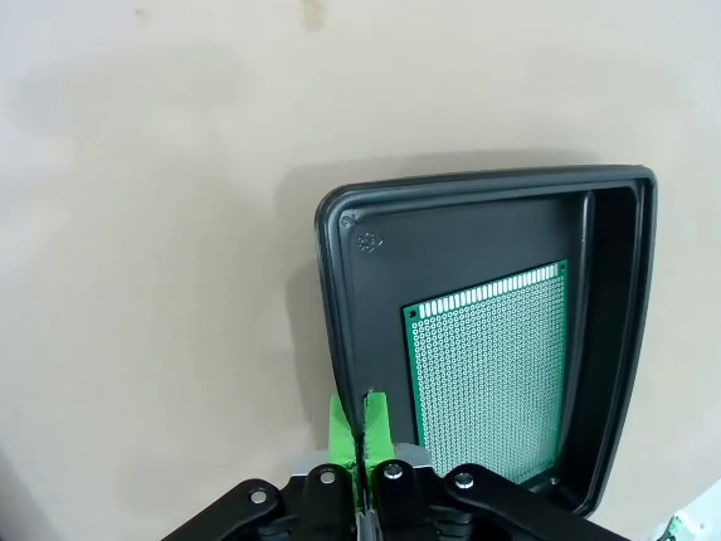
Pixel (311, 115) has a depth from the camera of 140mm.
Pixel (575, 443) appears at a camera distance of 190mm.
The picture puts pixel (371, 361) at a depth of 151mm.
